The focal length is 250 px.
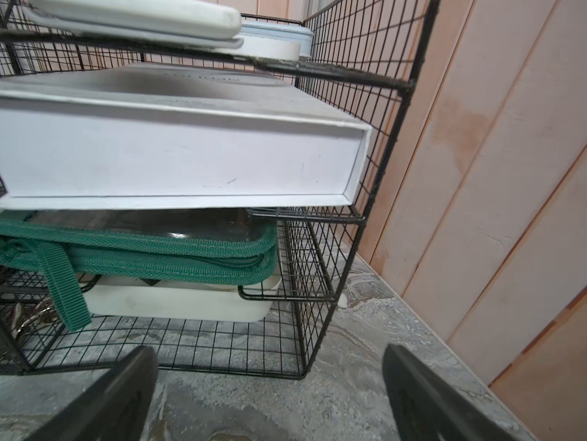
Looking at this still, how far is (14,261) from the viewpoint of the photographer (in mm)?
137

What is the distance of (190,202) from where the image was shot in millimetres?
119

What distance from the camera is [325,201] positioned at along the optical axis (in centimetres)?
13.9

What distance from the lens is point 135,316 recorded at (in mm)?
207

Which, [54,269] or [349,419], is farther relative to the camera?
[349,419]

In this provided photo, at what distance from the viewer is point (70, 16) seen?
3.14 inches

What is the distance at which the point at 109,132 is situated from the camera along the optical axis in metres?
0.099

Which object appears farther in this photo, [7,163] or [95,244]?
[95,244]

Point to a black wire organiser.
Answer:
(318,72)

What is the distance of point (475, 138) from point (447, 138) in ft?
0.099

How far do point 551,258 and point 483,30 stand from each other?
0.710 feet

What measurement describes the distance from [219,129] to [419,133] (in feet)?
1.025

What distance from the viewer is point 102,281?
7.14 inches

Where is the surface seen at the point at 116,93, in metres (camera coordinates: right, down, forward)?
(-0.082, -0.054, 0.106)

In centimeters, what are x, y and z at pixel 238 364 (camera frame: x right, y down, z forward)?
(-4.9, 11.6, 21.1)

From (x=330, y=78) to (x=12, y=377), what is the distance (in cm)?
29.5

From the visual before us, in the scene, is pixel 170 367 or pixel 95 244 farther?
pixel 170 367

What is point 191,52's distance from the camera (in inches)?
4.00
